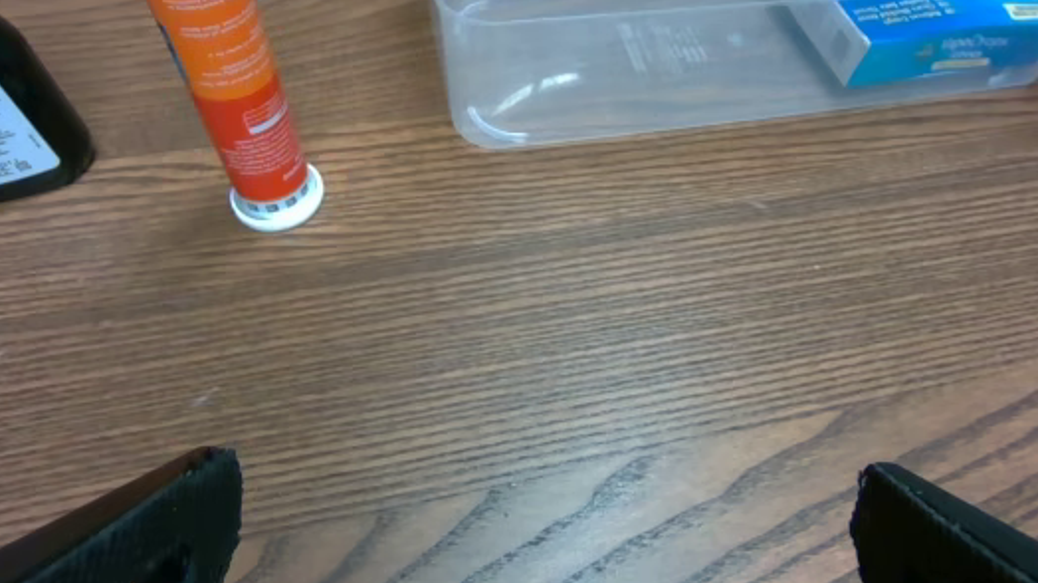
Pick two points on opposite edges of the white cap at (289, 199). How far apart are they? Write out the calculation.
True span ≈ 3.3 cm
Endpoints: (237, 216), (323, 189)
Apparent span = √((323 - 237)² + (216 - 189)²) = 90 px
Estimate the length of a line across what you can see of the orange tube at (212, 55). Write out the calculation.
True span ≈ 2.6 cm
Endpoints: (180, 70), (264, 34)
Apparent span = √((264 - 180)² + (70 - 34)²) = 91 px
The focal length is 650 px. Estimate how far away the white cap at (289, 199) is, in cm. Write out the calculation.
Depth = focal length × true span / apparent span = 650 × 3.3 / 90 = 23.8 cm
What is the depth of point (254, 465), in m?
0.193
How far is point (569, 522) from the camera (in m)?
0.188
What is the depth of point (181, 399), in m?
0.203
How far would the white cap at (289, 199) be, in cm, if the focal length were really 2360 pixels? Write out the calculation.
Depth = focal length × true span / apparent span = 2360 × 3.3 / 90 = 86.5 cm
